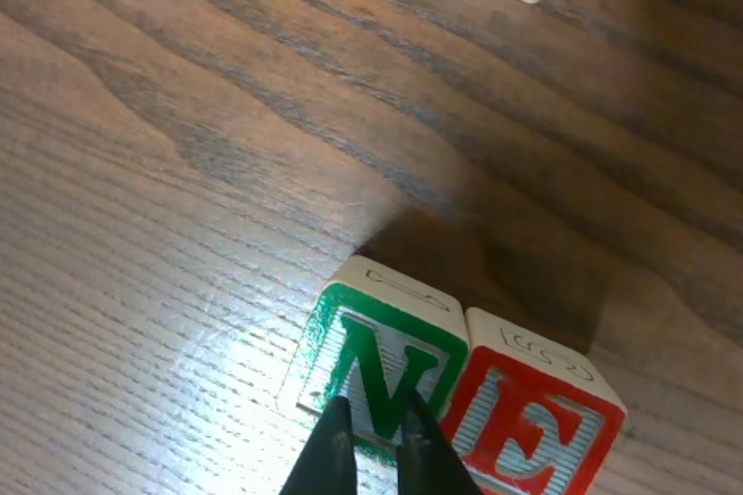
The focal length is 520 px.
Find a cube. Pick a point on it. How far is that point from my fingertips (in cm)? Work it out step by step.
Where the fingertips would meet: at (360, 438), depth ≈ 9.5 cm
Cube: at (530, 425), depth ≈ 9.4 cm
Forward = object depth - fingertip depth = 9.4 - 9.5 = -0.1 cm
Right of the fingertips ≈ 3.1 cm
Down from the fingertips ≈ -0.2 cm
Straight-line distance = √(forward² + right² + down²) = √((-0.1)² + 3.1² + (-0.2)²) = 3.1 cm
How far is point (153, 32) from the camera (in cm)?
12.7
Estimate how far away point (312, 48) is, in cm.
12.2
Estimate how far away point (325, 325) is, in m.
0.096
